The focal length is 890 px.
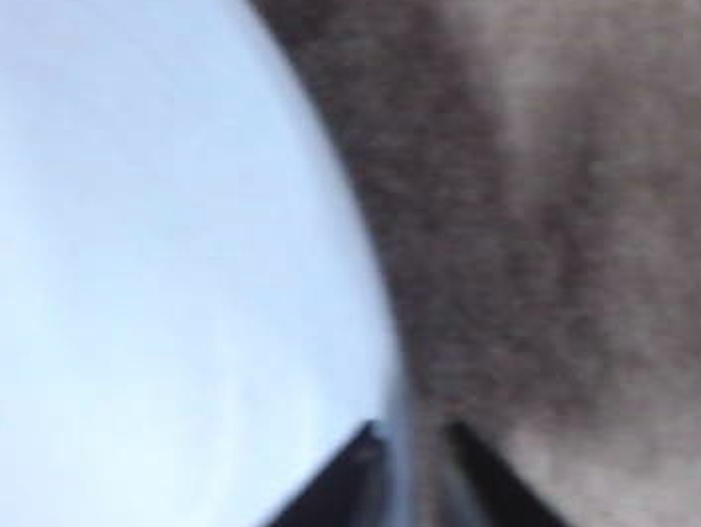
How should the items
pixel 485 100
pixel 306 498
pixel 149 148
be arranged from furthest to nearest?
pixel 149 148 → pixel 485 100 → pixel 306 498

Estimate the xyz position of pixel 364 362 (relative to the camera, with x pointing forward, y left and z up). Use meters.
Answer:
(0.148, -0.002, -0.016)

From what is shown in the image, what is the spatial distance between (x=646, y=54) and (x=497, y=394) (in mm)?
56

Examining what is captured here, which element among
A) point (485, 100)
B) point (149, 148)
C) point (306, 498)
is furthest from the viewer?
point (149, 148)

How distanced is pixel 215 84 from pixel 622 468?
0.09 m

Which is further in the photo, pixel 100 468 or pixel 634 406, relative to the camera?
pixel 100 468

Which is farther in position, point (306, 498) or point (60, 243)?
point (60, 243)

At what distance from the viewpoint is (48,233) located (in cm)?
16.5

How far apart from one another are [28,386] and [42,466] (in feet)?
0.05

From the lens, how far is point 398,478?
152mm

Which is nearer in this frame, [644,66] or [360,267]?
[644,66]

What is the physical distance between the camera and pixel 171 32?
15.0cm

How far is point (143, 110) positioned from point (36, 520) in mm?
83

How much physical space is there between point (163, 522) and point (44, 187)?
0.06m

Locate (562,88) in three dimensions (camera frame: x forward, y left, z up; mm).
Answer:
(126, -30, 25)

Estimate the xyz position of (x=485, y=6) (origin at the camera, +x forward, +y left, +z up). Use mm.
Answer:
(128, -19, 37)

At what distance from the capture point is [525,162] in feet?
0.43

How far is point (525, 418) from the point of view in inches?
5.51

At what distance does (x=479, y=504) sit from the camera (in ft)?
0.33

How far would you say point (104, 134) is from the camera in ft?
0.52

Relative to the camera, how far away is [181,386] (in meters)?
0.16

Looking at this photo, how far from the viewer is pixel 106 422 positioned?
0.17 m

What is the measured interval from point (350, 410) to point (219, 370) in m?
0.03
